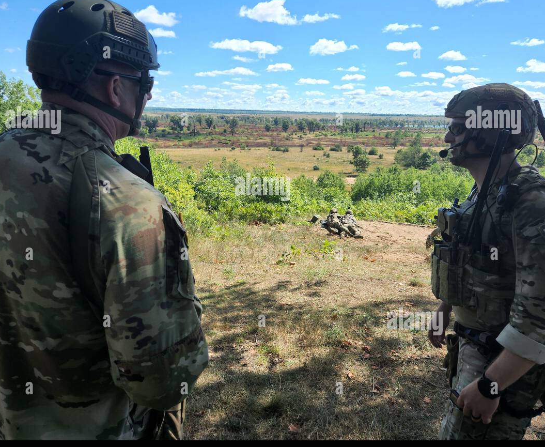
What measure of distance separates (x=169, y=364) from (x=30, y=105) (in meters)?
55.5

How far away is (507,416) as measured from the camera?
7.10 ft

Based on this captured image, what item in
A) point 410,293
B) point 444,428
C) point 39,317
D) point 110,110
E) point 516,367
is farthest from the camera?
point 410,293

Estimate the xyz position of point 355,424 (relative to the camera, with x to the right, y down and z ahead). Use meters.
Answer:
(0.72, 1.76, 3.43)

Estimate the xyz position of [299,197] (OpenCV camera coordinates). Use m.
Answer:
(1.22, -1.16, 17.03)

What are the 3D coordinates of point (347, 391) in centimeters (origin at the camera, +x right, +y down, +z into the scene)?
(75, 169, 391)

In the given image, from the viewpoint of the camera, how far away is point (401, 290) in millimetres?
7025

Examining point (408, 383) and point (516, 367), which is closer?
point (516, 367)

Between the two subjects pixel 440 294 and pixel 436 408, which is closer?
pixel 440 294

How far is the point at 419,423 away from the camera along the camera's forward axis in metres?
3.45

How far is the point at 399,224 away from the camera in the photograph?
14959 mm

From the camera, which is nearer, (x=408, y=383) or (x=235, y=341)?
(x=408, y=383)

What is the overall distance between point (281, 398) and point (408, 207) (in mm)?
18794

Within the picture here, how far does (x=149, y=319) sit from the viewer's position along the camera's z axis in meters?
1.26

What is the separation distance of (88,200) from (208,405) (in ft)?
9.77

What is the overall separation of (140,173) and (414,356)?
13.7ft

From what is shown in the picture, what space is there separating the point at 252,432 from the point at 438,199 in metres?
27.4

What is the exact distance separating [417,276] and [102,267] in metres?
7.66

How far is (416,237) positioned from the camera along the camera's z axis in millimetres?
12186

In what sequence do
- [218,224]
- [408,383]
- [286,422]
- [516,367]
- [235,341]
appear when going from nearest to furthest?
[516,367] < [286,422] < [408,383] < [235,341] < [218,224]

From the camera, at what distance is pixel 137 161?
59.5 inches

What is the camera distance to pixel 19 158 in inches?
48.7
